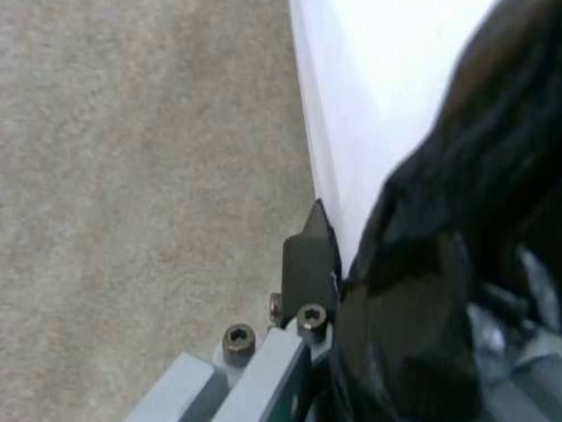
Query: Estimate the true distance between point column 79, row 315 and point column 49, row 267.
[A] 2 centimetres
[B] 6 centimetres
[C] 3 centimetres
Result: [C] 3 centimetres
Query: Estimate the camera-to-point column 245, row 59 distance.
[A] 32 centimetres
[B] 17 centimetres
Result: [A] 32 centimetres
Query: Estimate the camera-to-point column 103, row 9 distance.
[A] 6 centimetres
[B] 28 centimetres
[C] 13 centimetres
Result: [B] 28 centimetres
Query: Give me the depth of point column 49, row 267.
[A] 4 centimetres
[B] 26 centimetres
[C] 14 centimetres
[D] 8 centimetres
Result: [B] 26 centimetres
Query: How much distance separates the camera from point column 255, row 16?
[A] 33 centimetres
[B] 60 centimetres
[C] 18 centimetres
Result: [A] 33 centimetres
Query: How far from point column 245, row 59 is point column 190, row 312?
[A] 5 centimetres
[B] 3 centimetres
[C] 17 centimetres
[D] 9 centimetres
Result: [C] 17 centimetres
